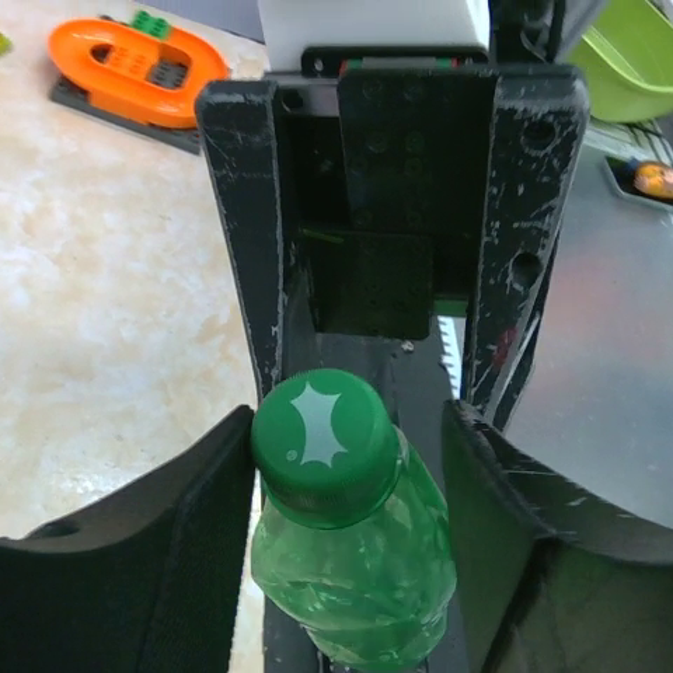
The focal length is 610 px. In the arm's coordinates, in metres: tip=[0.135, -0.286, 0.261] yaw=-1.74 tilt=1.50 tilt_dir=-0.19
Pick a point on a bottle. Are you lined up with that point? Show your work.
Bottle: pixel (352, 561)
Spot straight below the gripper: (351, 415)
Offset right in the picture ≈ 0.006 m
Offset up in the picture ≈ -0.030 m
Picture right, in the arm's axes = (cos(yaw), sin(yaw)) = (cos(-1.74), sin(-1.74)) = (-0.168, -0.986)
Picture up, in the arm's axes = (-sin(yaw), cos(yaw)) = (0.986, -0.168)
Move = offset right × picture right + offset up × picture up = 0.006 × (-0.168, -0.986) + (-0.030) × (0.986, -0.168) = (-0.031, -0.001) m
Goal = tip + move = (0.135, -0.286) + (-0.031, -0.001) = (0.104, -0.287) m
Length of the move = √((-0.031)² + (-0.001)²) = 0.031 m
Lined up (within 0.02 m)? 0.031 ≥ 0.02, so no
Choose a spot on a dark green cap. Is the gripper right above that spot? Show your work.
Dark green cap: pixel (323, 431)
Spot straight below the gripper: (351, 415)
Offset right in the picture ≈ -0.011 m
Offset up in the picture ≈ -0.013 m
Picture right, in the arm's axes = (cos(yaw), sin(yaw)) = (cos(-1.74), sin(-1.74)) = (-0.168, -0.986)
Picture up, in the arm's axes = (-sin(yaw), cos(yaw)) = (0.986, -0.168)
Move = offset right × picture right + offset up × picture up = -0.011 × (-0.168, -0.986) + (-0.013) × (0.986, -0.168) = (-0.011, 0.013) m
Goal = tip + move = (0.135, -0.286) + (-0.011, 0.013) = (0.124, -0.273) m
Length of the move = √((-0.011)² + 0.013²) = 0.017 m
Lined up (within 0.02 m)? 0.017 < 0.02, so yes
